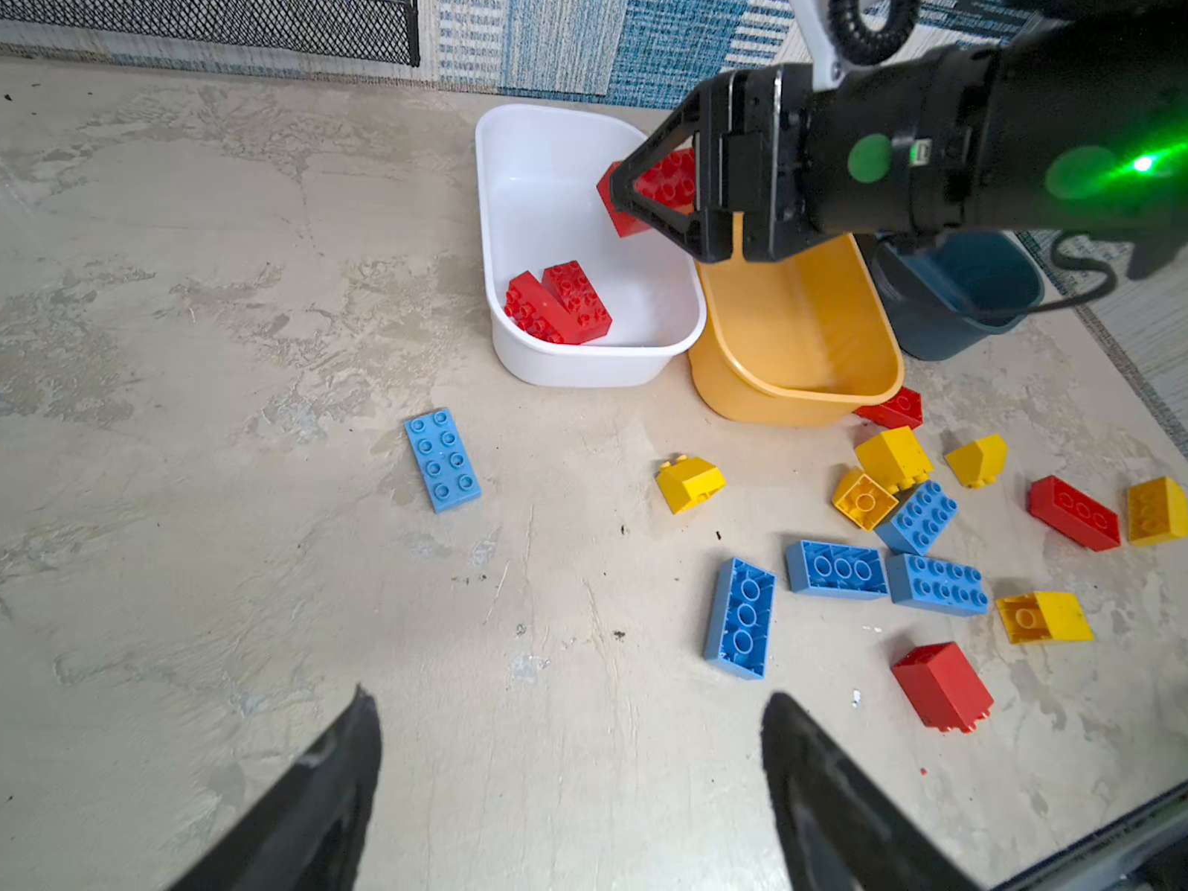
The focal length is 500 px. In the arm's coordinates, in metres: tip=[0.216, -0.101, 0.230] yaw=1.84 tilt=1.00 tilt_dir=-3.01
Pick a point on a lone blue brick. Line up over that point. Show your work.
Lone blue brick: pixel (443, 460)
Spot straight below the gripper: (483, 728)
Gap right in the picture: about -0.038 m
Gap up in the picture: about 0.147 m
Picture right, in the arm's axes = (cos(yaw), sin(yaw)) = (cos(1.84), sin(1.84)) = (-0.266, 0.964)
Picture up, in the arm's axes = (-sin(yaw), cos(yaw)) = (-0.964, -0.266)
Move = gap right * picture right + gap up * picture up = -0.038 * (-0.266, 0.964) + 0.147 * (-0.964, -0.266) = (-0.132, -0.076) m
Target = tip + move = (0.216, -0.101) + (-0.132, -0.076) = (0.084, -0.177) m
Distance to move = sqrt((-0.132)^2 + (-0.076)^2) = 0.152 m
Lined up already (within 0.02 m)? 0.152 >= 0.02, so no
